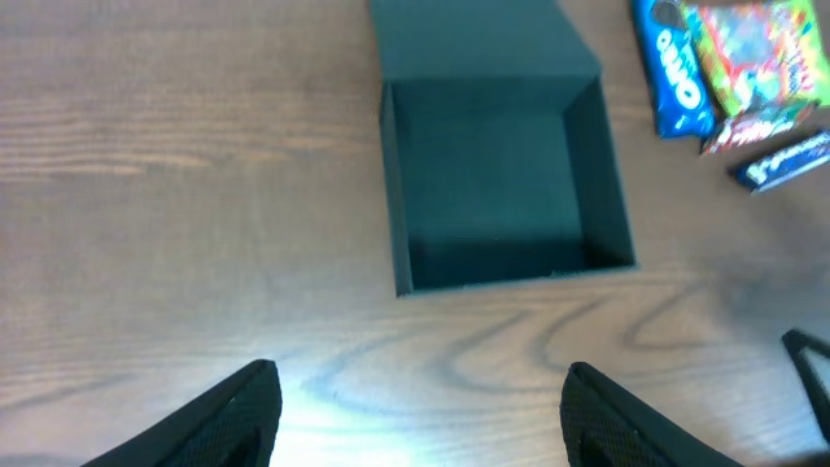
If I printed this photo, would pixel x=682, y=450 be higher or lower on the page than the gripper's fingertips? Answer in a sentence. In the photo, pixel x=682, y=450 appears lower than the gripper's fingertips.
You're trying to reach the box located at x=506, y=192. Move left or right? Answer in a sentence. The answer is right.
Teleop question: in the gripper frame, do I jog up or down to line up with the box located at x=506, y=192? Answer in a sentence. Go down.
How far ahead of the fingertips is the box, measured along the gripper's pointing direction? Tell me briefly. Roughly 33.7 centimetres.
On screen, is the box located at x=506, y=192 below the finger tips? No.
